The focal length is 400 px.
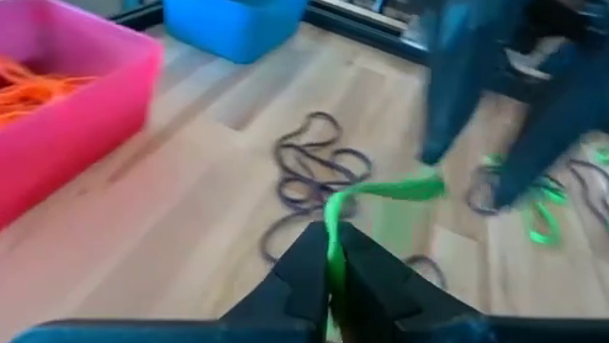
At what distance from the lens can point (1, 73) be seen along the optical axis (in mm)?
284

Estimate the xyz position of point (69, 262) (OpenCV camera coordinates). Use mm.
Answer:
(-130, 50, 216)

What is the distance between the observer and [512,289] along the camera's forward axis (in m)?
0.284

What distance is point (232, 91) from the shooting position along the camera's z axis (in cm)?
40.1

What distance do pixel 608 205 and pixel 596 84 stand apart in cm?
38.5

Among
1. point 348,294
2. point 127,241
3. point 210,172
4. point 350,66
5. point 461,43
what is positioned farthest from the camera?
point 350,66

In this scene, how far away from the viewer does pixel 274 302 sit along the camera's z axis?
0.205 feet

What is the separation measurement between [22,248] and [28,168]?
0.146ft

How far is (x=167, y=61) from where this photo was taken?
0.416 meters

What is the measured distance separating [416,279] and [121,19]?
45.6 cm

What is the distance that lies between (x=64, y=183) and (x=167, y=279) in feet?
0.330

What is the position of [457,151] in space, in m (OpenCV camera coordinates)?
(0.159, -0.021, 0.418)

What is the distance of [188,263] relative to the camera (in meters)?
0.235

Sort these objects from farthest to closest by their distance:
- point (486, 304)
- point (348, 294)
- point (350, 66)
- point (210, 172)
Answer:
point (350, 66)
point (210, 172)
point (486, 304)
point (348, 294)

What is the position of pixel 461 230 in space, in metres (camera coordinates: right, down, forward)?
(0.125, 0.047, 0.321)

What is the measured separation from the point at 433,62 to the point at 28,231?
0.232 metres

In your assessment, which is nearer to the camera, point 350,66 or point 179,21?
point 179,21

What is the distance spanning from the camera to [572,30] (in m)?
0.144

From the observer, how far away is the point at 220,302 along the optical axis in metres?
0.220

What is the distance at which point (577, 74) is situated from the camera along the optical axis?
0.364 feet

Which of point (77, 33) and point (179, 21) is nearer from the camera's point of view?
point (77, 33)

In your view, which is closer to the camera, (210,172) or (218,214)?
(218,214)

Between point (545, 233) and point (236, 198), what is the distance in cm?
26.4
